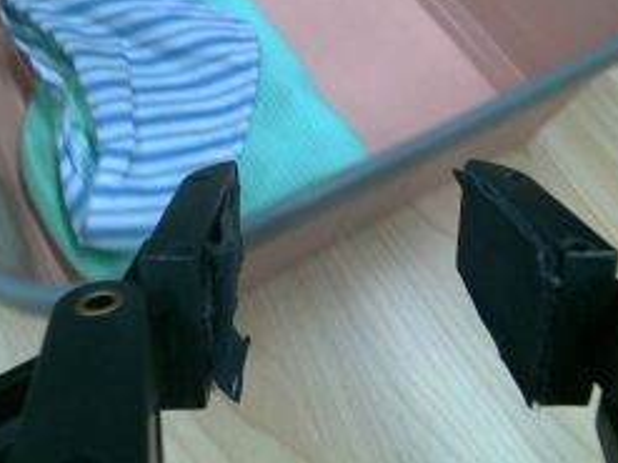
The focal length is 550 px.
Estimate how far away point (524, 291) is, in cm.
7.8
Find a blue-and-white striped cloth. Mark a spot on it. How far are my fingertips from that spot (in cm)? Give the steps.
Where the fingertips would meet: pixel (347, 196), depth: about 11.2 cm
Blue-and-white striped cloth: pixel (141, 56), depth: about 23.9 cm
Forward = object depth - fingertip depth = 23.9 - 11.2 = 12.7 cm
Right of the fingertips: about -8.0 cm
Down from the fingertips: about -5.4 cm
Total distance = sqrt(forward^2 + right^2 + down^2) = sqrt(12.7^2 + (-8.0)^2 + (-5.4)^2) = 16.0 cm
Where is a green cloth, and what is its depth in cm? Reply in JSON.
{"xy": [303, 143], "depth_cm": 22.7}
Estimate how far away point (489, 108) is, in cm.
17.0
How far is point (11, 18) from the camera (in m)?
0.241
